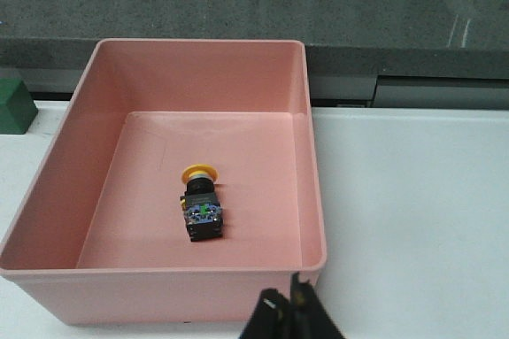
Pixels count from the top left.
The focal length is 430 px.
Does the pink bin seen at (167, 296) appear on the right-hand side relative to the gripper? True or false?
False

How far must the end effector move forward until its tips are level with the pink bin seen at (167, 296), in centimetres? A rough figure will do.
Estimated 20 centimetres.

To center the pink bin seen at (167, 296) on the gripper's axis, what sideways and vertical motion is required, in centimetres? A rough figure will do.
You'd move 9 centimetres to the left and 12 centimetres down.

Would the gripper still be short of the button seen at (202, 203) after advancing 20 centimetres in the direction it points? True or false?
True

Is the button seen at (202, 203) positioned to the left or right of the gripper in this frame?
Should be left.

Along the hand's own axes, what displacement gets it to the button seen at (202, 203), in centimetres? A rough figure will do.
The fingertips will meet the button seen at (202, 203) after a gripper-frame move of 8 centimetres to the left, 8 centimetres down and 31 centimetres forward.

